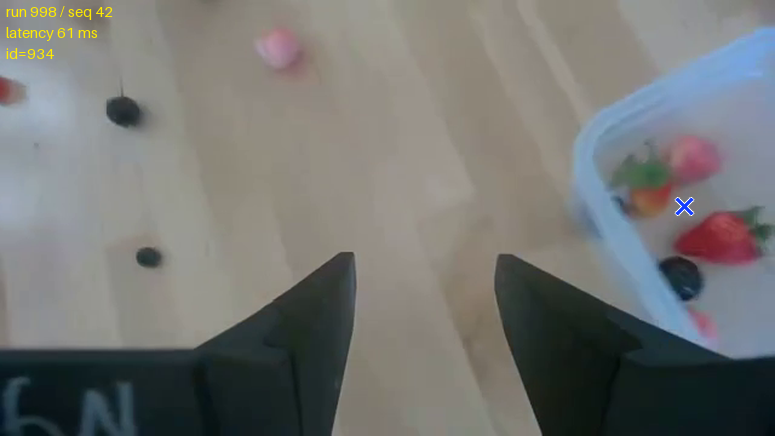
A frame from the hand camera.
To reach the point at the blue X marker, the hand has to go right.
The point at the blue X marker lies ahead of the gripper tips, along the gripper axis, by 134 mm.
